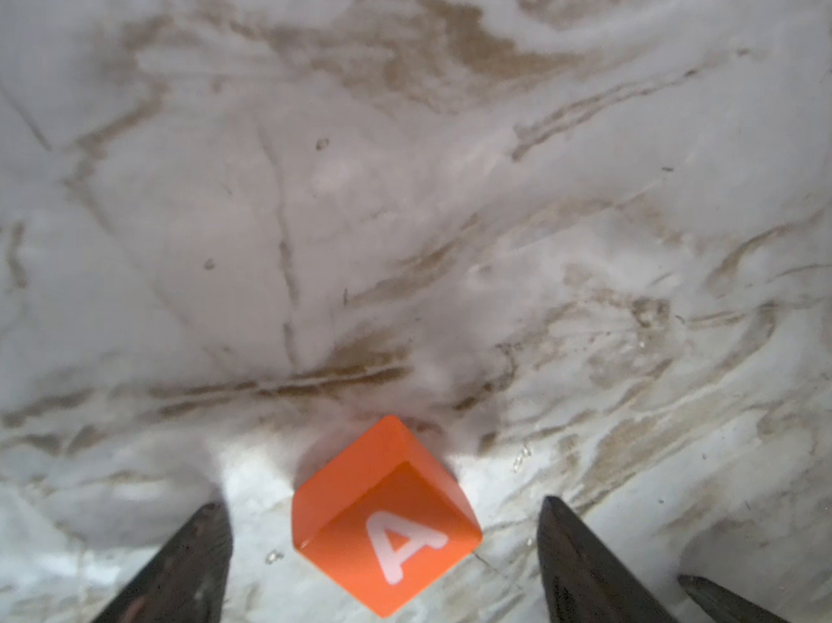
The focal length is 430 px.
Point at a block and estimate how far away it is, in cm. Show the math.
Location: (385, 520)
Edges: (332, 460), (432, 583)
Span in the image = √((432 - 332)² + (583 - 460)²) = 159 px
Real span ≈ 3.2 cm
Depth = focal length · real span / span in the image = 430 · 3.2 / 159 = 8.7 cm
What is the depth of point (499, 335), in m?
0.10
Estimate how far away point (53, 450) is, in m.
0.08
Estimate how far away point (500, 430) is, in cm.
10.3
